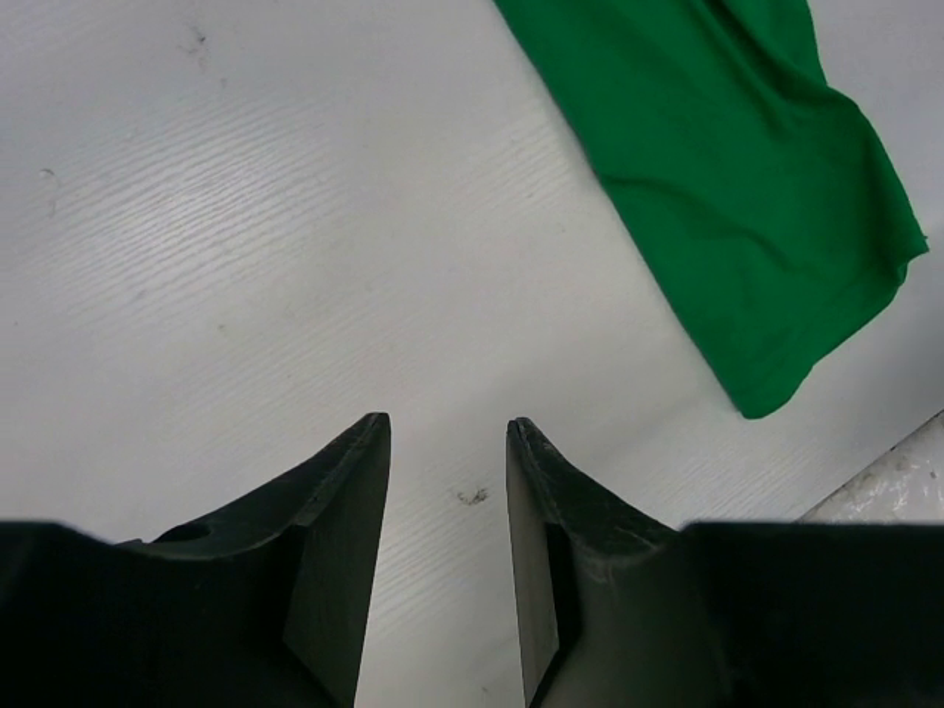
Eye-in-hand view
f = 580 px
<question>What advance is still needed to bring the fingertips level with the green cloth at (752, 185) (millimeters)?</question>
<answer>~214 mm.</answer>
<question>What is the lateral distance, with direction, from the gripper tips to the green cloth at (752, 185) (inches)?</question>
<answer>Right by 6.8 in.</answer>
